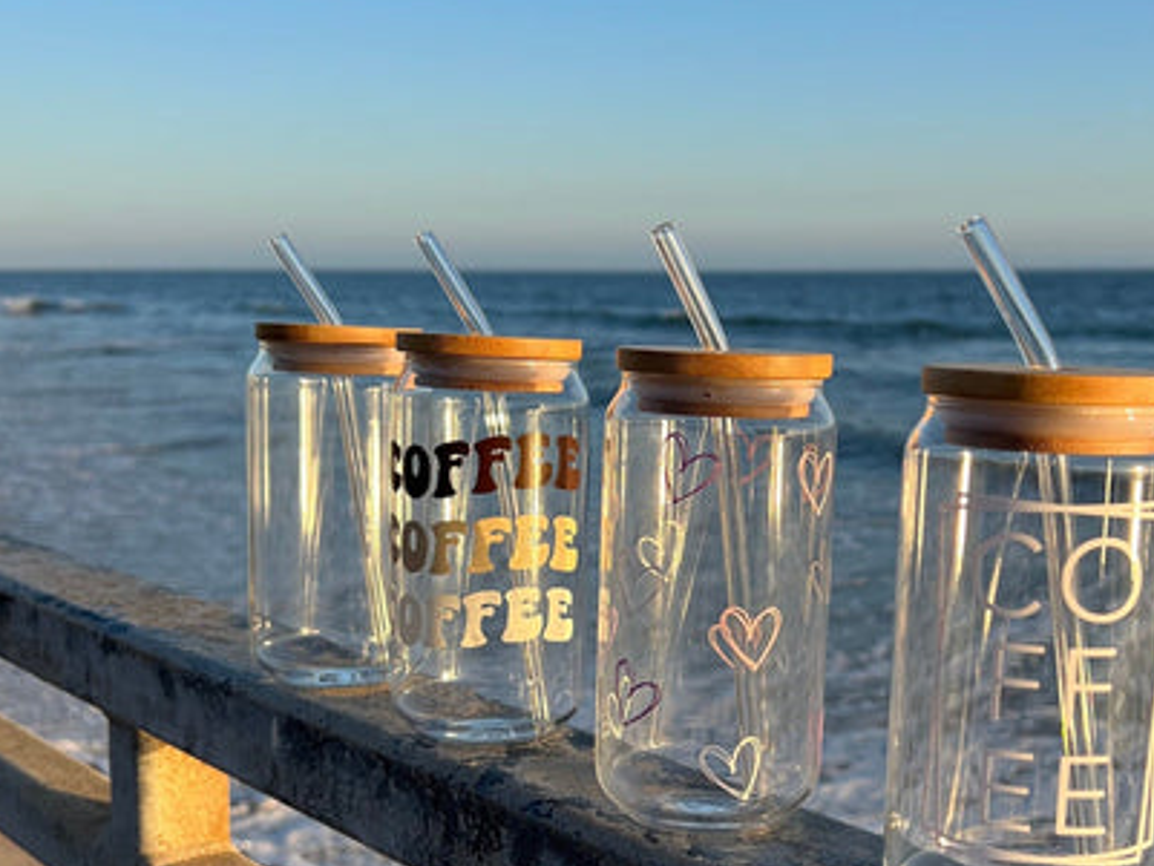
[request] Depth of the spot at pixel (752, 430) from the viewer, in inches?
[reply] Its depth is about 25.8 in.
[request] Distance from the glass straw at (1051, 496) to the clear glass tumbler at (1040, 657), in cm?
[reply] About 4.2 cm.
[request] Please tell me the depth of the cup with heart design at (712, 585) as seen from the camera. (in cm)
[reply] 66.1 cm.
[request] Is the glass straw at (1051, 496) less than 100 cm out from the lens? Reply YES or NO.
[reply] YES
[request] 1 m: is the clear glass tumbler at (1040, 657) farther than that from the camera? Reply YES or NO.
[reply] NO
